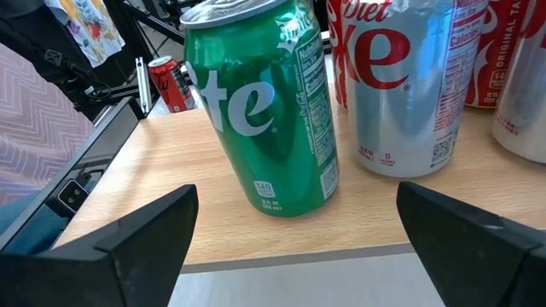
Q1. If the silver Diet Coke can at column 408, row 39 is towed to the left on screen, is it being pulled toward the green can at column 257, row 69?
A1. Yes

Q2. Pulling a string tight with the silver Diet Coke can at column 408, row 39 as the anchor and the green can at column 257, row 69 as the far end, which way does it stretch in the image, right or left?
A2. Left

